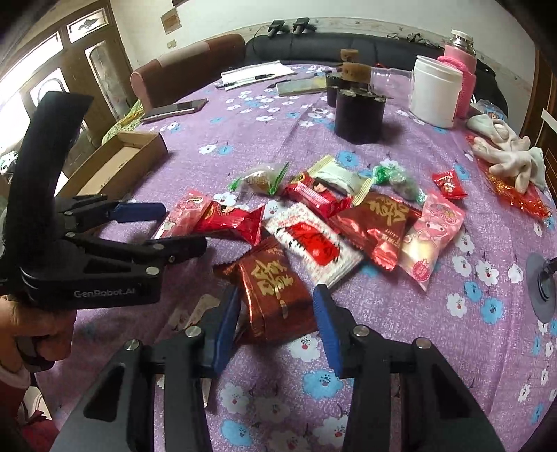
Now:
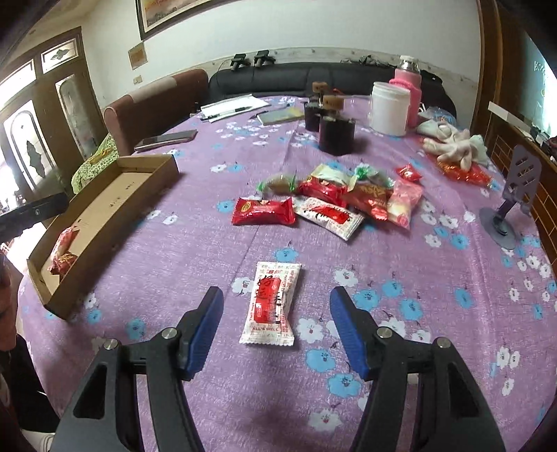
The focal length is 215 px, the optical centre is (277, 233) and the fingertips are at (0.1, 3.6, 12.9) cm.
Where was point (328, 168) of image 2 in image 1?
[333, 163]
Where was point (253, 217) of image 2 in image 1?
[212, 229]
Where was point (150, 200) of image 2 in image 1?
[133, 185]
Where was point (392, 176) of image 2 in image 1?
[425, 187]
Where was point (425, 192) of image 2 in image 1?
[467, 218]
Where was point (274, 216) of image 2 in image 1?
[236, 232]
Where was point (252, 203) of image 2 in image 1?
[216, 208]
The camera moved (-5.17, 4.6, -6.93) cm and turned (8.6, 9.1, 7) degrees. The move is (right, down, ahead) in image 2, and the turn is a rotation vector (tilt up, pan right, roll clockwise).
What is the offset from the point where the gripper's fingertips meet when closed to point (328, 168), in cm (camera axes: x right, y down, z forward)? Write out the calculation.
In image 1: (333, 163)
Lens distortion: small
Corrected for the turn = (333, 163) rotated by (-8.6, -9.1, -7) degrees = (290, 195)
Shift in x = 290 − 328 = -38 px
Pixels from centre = 290 − 277 = 13 px
Depth = (focal length × move right − pixels from centre × move ahead) ÷ shift = (215 × (-5.17) − 13 × (-6.93)) ÷ (-38) = (-1111.55 − (-90.09)) ÷ (-38) = -1021.46 ÷ (-38) = 26.9 cm
Right of the camera ≈ 6.7 cm
Down from the camera ≈ -8.6 cm
From the fingertips = (right, down, depth) − fingertips = (6.7, -8.6, 26.9) − (0.1, 3.6, 12.9) = (6.6, -12.2, 14.0) cm
If I closed now, would that point be between the fingertips? no
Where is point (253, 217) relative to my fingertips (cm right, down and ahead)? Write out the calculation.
In image 1: (212, 229)
Lens distortion: small
Corrected for the turn = (212, 229) rotated by (-8.6, -9.1, -7) degrees = (174, 273)
Shift in x = 174 − 253 = -79 px
Pixels from centre = 174 − 277 = -103 px
Depth = (focal length × move right − pixels from centre × move ahead) ÷ shift = (215 × (-5.17) − (-103) × (-6.93)) ÷ (-79) = (-1111.55 − 713.79) ÷ (-79) = -1825.34 ÷ (-79) = 23.1 cm
Right of the camera = (x − centre x) × depth ÷ focal length = (253 − 277) × 23.1 ÷ 215 = -2.6 cm
Down from the camera = (y − centre y) × depth ÷ focal length = (217 − 233) × 23.1 ÷ 215 = -1.7 cm
From the fingertips = (right, down, depth) − fingertips = (-2.6, -1.7, 23.1) − (0.1, 3.6, 12.9) = (-2.7, -5.3, 10.2) cm
If I closed now, would that point be between the fingertips? no
